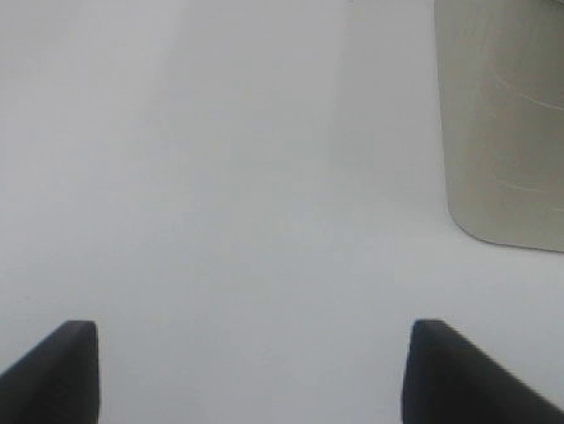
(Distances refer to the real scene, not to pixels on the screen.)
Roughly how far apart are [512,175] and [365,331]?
0.13 m

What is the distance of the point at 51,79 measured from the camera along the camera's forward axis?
1.722 ft

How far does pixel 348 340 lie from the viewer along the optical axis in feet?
1.28

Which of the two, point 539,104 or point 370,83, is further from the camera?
point 370,83

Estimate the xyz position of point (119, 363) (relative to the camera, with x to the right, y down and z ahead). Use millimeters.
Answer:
(-96, 89, 375)

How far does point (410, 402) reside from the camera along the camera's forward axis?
0.12 m

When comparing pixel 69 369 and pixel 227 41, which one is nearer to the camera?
pixel 69 369

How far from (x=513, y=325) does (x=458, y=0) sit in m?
0.23

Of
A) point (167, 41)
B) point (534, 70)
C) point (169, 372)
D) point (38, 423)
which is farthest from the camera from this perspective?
point (167, 41)

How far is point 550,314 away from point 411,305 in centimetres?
8.5

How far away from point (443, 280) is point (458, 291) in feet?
0.04

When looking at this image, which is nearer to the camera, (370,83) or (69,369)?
(69,369)

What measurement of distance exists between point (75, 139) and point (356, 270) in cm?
23.5

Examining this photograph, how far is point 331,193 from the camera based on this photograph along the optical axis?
1.510 ft

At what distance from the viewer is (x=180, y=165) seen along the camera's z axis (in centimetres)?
47.2

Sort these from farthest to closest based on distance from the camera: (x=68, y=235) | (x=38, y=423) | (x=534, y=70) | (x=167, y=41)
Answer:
(x=167, y=41), (x=68, y=235), (x=534, y=70), (x=38, y=423)

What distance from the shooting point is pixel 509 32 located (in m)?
0.33

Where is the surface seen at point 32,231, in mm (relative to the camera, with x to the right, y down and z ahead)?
(-170, 14, 430)

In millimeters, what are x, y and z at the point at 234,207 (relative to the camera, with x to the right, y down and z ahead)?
(-34, -3, 449)

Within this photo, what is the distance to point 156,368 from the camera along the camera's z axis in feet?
1.23

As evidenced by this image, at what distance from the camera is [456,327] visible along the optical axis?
399 millimetres

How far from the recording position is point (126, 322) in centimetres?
39.1

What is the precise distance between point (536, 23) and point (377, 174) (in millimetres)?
181
